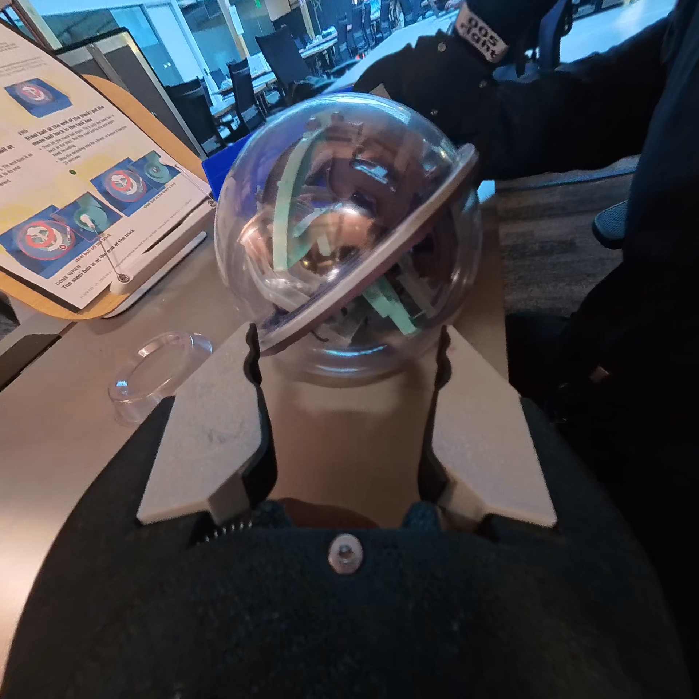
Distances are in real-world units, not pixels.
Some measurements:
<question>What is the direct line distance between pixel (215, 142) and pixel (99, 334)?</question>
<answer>3049 millimeters</answer>
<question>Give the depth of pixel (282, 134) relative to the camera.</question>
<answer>136 millimeters</answer>
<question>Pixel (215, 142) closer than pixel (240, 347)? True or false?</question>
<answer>False</answer>
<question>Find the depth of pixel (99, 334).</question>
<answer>404 millimeters</answer>
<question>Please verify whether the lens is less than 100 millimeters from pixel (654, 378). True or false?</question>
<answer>False</answer>
